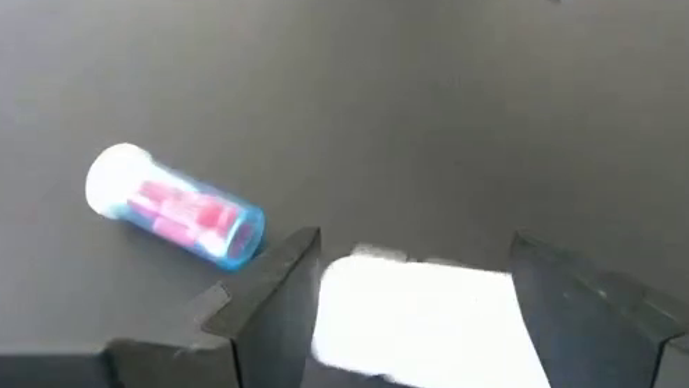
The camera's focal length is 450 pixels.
Grasp planning: width of the white cap (meters)? -> 0.027 m
